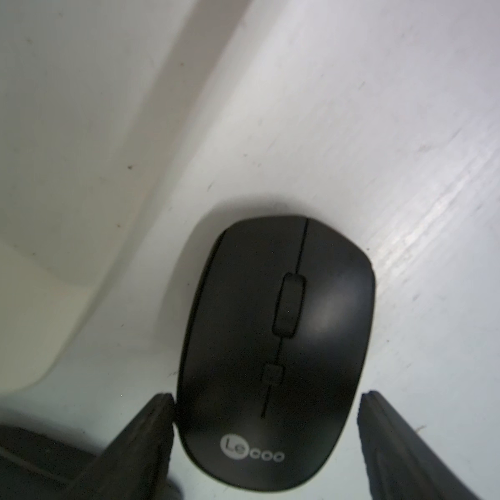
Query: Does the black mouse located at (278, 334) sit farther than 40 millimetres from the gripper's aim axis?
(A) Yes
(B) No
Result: B
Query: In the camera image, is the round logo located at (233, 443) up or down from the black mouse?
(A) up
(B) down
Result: B
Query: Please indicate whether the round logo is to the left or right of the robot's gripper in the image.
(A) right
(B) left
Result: B
